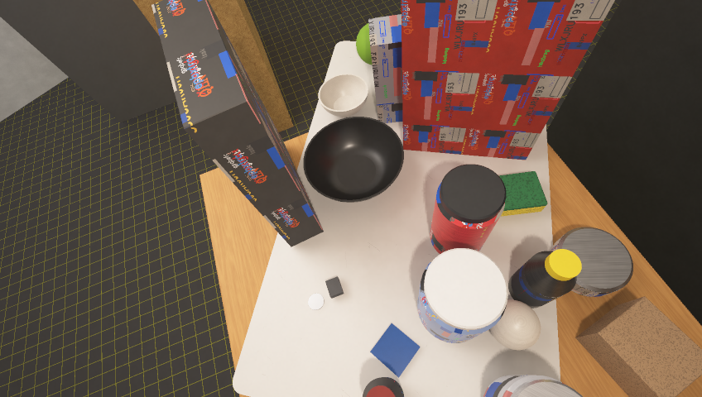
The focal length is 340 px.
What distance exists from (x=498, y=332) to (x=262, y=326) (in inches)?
12.16

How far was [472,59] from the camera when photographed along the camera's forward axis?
39.5cm

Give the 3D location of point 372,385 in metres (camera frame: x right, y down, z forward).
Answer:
(0.022, 0.195, 0.356)

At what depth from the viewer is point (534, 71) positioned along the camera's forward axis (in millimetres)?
392

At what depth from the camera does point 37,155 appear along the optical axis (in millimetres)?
1852

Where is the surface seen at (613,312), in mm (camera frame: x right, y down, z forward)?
(314, 136, 410)

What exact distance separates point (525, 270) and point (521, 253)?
0.295 feet

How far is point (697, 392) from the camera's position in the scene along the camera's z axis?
38.3 cm

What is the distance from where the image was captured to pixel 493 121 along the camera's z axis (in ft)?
1.567

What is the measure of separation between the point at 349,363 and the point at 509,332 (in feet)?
0.655

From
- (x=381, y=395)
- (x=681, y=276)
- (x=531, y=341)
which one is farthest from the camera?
(x=681, y=276)

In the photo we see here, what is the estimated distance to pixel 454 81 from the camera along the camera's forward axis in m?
0.428

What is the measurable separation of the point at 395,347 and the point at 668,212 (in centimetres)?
70.5

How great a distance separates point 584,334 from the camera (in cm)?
40.5

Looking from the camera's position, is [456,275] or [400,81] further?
[400,81]

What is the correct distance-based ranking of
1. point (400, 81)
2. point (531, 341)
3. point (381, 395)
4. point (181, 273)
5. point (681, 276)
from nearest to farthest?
1. point (381, 395)
2. point (531, 341)
3. point (400, 81)
4. point (681, 276)
5. point (181, 273)

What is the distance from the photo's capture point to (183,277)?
4.607 ft

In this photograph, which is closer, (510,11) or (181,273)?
(510,11)

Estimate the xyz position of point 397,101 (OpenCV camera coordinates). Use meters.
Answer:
(0.077, -0.159, 0.563)

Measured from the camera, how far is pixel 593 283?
41.4cm

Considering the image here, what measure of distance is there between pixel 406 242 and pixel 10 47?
2.520 m

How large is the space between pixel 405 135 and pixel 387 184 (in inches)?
3.39

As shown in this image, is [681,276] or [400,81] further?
[681,276]
